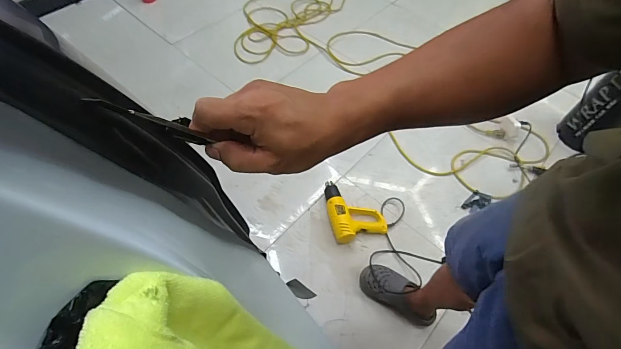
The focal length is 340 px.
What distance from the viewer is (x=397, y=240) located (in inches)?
51.27

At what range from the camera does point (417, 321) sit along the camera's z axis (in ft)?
3.751

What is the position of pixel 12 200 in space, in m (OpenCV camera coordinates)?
(-0.138, 0.012, 0.159)

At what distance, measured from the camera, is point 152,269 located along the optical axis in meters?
0.225

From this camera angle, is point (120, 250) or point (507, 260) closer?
point (120, 250)

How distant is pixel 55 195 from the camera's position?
0.592ft

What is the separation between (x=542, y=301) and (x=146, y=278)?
0.459 m

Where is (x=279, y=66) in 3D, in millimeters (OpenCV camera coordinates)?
(-168, -583, 1855)

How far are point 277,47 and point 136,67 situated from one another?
0.751 m

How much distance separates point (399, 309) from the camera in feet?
3.765

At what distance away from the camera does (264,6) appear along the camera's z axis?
7.014 ft

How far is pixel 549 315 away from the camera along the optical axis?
1.377 feet

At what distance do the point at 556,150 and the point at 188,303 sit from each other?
1769 mm

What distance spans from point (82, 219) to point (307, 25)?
205.1 centimetres

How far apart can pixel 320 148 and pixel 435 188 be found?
127.2 centimetres

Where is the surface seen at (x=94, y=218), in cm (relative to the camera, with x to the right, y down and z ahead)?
(-12.4, 2.5, 19.7)

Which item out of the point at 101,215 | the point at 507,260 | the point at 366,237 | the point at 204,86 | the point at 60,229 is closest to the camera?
the point at 60,229

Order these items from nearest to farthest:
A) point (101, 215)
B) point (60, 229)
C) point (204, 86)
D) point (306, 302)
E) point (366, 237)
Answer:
point (60, 229) → point (101, 215) → point (306, 302) → point (366, 237) → point (204, 86)

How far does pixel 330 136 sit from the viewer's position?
0.899ft

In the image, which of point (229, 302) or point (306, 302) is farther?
point (306, 302)

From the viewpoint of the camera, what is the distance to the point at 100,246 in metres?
0.199

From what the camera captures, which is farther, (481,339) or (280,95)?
(481,339)
